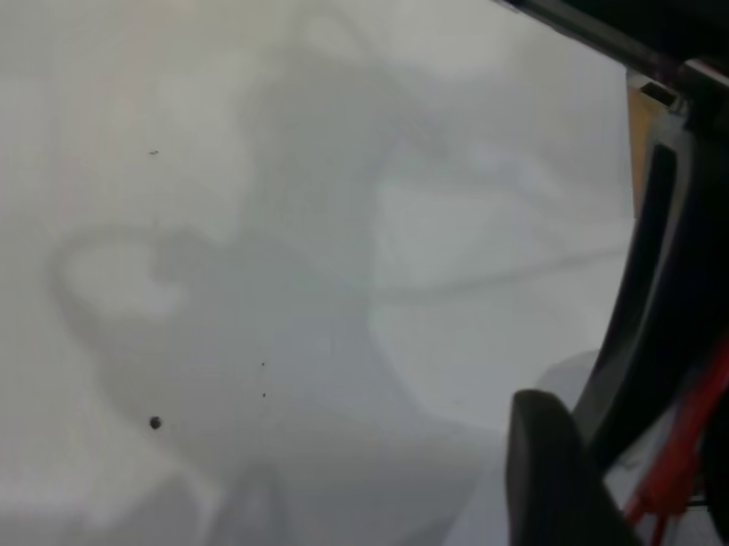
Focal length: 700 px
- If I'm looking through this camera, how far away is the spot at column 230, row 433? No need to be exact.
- 0.26 metres
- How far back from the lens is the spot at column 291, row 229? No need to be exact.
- 0.29 metres
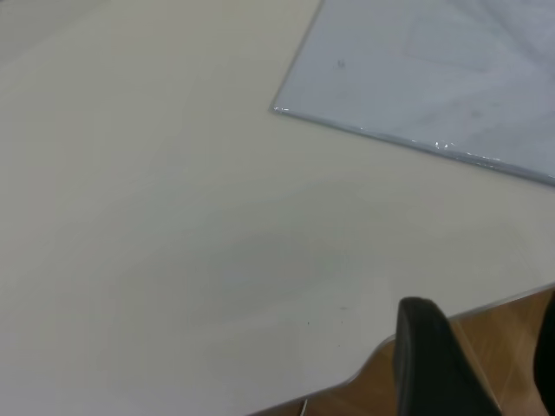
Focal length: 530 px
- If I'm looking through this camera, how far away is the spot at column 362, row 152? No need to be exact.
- 0.55 metres
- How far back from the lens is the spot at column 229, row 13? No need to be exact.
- 0.65 metres
